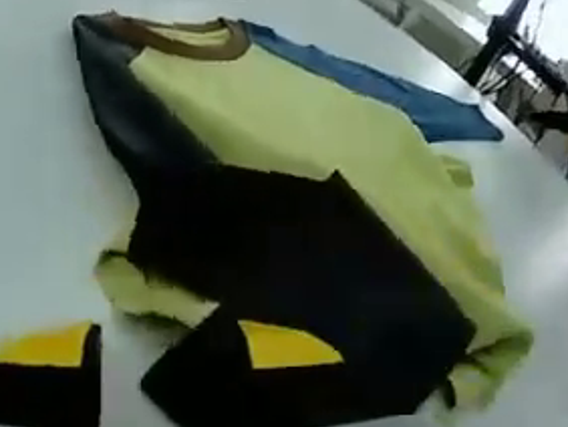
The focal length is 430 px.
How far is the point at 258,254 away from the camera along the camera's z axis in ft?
0.57

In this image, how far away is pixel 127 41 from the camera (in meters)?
0.26

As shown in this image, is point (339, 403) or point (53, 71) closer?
point (339, 403)

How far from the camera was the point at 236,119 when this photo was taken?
237mm

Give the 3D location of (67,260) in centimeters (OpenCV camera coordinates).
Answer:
(-8.0, 2.0, 14.4)

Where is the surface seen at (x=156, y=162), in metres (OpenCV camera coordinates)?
(-0.057, -0.023, 0.182)

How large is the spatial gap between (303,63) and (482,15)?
4778 millimetres

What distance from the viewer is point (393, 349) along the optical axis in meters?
0.17

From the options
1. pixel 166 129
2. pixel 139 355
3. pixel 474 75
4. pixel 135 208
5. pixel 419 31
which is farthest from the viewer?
pixel 419 31

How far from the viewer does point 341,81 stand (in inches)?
15.43

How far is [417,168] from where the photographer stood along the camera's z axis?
12.02 inches

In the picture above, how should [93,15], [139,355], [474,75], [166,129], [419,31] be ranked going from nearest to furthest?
1. [139,355]
2. [166,129]
3. [93,15]
4. [474,75]
5. [419,31]

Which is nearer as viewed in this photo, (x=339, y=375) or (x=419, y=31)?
(x=339, y=375)

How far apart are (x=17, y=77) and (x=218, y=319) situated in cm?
17.3

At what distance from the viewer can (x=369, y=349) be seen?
162mm

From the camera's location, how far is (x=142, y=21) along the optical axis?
29.5cm

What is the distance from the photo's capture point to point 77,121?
194 millimetres

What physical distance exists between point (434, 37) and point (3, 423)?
2.71 metres

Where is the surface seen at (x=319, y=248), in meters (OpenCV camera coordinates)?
(0.016, 0.015, 0.185)

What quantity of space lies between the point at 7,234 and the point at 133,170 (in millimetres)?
65

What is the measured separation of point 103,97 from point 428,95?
17.19 inches

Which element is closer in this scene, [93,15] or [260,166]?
[260,166]

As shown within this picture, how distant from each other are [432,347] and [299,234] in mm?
80
